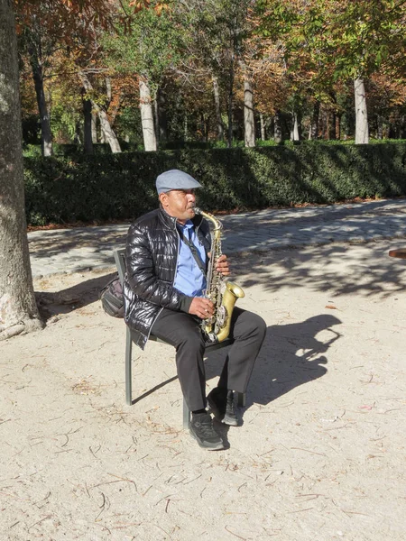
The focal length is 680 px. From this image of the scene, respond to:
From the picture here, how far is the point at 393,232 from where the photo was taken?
11.9 m

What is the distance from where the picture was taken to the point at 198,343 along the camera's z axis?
4.07 meters

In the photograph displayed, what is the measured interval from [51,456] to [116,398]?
93cm

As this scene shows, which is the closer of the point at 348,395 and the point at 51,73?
the point at 348,395

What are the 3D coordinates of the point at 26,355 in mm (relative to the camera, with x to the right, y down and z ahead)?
(-1507, 728, 5789)

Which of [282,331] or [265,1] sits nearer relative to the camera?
[282,331]

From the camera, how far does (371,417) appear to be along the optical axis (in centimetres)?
444

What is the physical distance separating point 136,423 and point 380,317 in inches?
125

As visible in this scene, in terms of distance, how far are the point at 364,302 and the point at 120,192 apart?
26.7ft

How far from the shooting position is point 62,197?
1370 centimetres

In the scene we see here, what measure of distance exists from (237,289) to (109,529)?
1.70 m

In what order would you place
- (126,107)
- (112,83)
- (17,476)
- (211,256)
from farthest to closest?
(126,107) > (112,83) > (211,256) > (17,476)

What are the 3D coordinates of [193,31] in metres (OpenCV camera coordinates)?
(-0.28, -7.16, 20.25)

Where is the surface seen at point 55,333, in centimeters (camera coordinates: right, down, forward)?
(-139, 59, 640)

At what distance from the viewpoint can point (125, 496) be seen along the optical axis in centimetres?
352

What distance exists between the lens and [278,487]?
11.7 ft

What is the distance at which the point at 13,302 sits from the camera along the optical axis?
638 centimetres

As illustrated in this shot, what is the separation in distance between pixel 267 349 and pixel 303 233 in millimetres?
6384

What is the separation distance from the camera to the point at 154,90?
21672 millimetres

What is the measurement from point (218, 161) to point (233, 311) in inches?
459

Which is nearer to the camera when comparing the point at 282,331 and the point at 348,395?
the point at 348,395

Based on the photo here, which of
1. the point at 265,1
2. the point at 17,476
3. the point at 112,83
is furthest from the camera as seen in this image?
the point at 112,83

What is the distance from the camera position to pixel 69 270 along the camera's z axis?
347 inches
